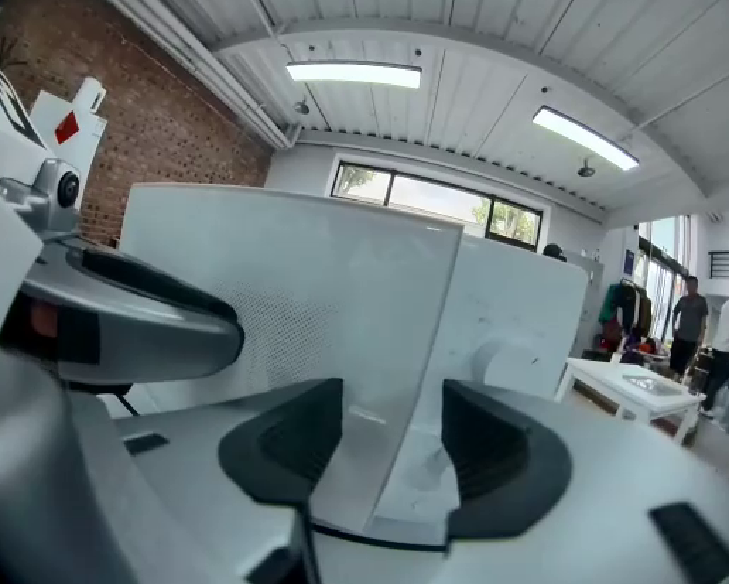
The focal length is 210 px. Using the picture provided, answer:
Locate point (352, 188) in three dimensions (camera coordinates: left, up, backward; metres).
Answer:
(0.222, 1.674, -3.245)

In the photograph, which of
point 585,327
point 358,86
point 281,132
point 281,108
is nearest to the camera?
point 358,86

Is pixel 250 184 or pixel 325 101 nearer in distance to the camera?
pixel 325 101

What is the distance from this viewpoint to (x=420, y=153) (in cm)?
270.2

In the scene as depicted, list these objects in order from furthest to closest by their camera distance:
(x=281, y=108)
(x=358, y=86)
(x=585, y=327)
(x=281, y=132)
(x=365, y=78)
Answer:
(x=281, y=132) → (x=281, y=108) → (x=585, y=327) → (x=358, y=86) → (x=365, y=78)

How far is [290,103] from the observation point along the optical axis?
2.282 m

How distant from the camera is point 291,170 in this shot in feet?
10.422

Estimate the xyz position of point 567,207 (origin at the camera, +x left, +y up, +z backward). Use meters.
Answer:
(-3.337, 1.371, -2.439)

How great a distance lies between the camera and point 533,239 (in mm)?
2886

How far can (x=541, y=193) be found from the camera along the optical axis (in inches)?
97.10

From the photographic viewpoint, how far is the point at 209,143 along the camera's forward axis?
2002mm

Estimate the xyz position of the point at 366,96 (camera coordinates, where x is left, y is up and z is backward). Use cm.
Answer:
(3.9, 226.2, -192.3)

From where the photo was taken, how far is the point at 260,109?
6.829 ft

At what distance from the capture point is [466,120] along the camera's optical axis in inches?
73.03

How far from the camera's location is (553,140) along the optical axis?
154.0 cm

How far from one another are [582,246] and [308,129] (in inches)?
199.79

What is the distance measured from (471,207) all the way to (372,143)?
1.862 meters

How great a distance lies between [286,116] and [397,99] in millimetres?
1840

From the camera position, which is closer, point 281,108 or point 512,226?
point 281,108

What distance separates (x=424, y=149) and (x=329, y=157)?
151.8cm

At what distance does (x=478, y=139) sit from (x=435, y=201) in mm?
1143

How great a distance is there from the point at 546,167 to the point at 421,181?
6.294 feet

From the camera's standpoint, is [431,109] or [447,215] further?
[447,215]
